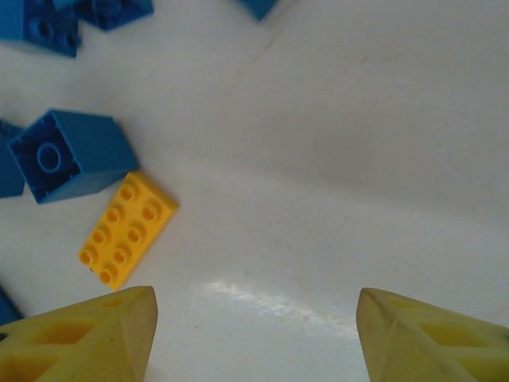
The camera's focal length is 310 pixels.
Do you know how wide the flat yellow plate located at (x=127, y=229) is?
a) 47 mm
b) 31 mm
=> b
How far is the blue cube located at (x=70, y=155) from where the picture was taken?
a) 50 mm
b) 29 mm
c) 84 mm
d) 141 mm
=> d
From the camera, how far is the flat yellow plate located at (x=127, y=229)?
a) 168 mm
b) 92 mm
=> a
